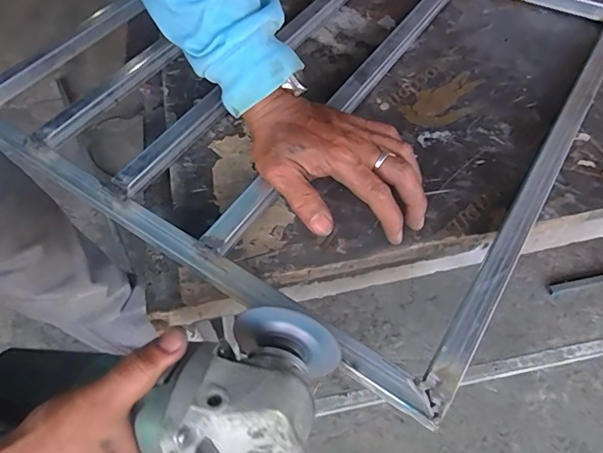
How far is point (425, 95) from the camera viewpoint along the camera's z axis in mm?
487

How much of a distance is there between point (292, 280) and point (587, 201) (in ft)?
0.87

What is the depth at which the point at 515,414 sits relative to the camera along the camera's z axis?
1007 mm

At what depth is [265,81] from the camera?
1.219 ft

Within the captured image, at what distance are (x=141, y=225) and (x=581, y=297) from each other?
113.9 centimetres

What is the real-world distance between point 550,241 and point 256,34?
1.071 ft

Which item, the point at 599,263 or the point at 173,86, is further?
the point at 599,263

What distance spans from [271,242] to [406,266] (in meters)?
0.12

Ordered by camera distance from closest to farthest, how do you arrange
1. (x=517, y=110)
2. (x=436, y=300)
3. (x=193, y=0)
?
(x=193, y=0) < (x=517, y=110) < (x=436, y=300)

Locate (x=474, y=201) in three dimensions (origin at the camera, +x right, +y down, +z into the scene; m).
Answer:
(0.152, -0.023, 0.406)

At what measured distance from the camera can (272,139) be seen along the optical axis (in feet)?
1.21

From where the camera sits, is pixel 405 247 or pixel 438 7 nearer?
pixel 405 247

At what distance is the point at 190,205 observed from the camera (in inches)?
16.29

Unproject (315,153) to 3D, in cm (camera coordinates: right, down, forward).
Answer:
(1.0, -5.9, 36.2)

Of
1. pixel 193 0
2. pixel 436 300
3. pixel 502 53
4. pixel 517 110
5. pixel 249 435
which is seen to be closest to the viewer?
pixel 249 435

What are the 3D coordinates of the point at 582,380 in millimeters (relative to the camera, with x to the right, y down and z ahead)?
(615, 337, 1037)

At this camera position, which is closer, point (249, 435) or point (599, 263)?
point (249, 435)

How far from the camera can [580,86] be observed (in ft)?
1.52

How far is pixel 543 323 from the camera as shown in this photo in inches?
43.98

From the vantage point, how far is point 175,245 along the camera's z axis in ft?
1.20

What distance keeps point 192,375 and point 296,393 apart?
0.06 m

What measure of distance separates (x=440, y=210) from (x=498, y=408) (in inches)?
31.33

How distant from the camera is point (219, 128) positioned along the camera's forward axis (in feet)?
1.54
